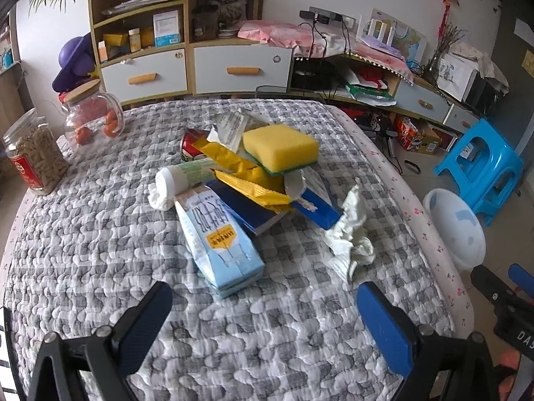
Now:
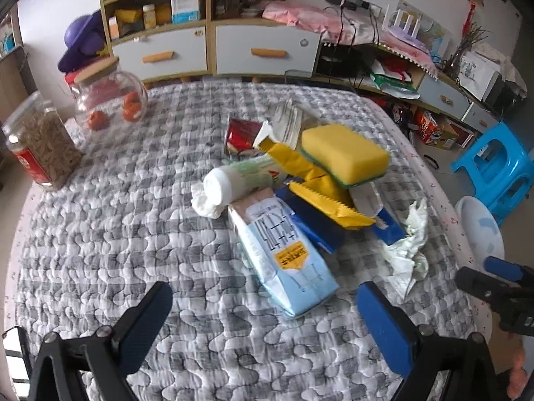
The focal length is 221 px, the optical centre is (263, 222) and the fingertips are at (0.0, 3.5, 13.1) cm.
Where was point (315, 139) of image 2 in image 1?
[249, 137]
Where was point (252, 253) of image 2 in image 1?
[187, 235]
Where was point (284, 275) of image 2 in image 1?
[213, 253]
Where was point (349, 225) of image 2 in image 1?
[267, 204]
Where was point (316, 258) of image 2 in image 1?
[244, 239]
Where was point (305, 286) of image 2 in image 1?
[229, 262]
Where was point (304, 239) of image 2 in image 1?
[233, 222]
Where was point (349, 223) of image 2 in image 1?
[266, 202]
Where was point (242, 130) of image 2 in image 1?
[195, 138]
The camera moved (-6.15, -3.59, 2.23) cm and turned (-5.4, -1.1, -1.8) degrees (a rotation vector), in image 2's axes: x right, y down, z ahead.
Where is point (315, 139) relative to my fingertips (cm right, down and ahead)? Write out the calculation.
In image 1: (249, 137)
Lens distortion: too large to triangulate
Depth ≈ 21.4 cm
Right of the camera ≈ 5.4 cm
Down from the camera ≈ -8.5 cm
From the fingertips = (right, down, depth) - fingertips = (5.4, -8.5, 21.4) - (0.0, 3.5, 13.1) = (5.4, -12.0, 8.3) cm
Between the fingers? no
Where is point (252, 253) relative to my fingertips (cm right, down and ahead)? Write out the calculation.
In image 1: (187, 235)
Lens distortion: small
Corrected for the turn = (187, 235) rotated by (5.4, 1.1, 1.8) degrees = (192, 212)
Shift in x = 192 - 252 = -60 px
Pixels from centre = 192 - 263 = -71 px
Depth = (focal length × move right - pixels from centre × move ahead) / shift = (221 × (-6.15) - (-71) × 2.23) / (-60) = (-1359.15 - (-158.33)) / (-60) = -1200.82 / (-60) = 20.0 cm
Right of the camera = (x - centre x) × depth / focal length = (252 - 263) × 20.0 / 221 = -1.0 cm
Down from the camera = (y - centre y) × depth / focal length = (253 - 222) × 20.0 / 221 = 2.8 cm
From the fingertips = (right, down, depth) - fingertips = (-1.0, 2.8, 20.0) - (0.0, 3.5, 13.1) = (-1.0, -0.7, 6.9) cm
Between the fingers? no
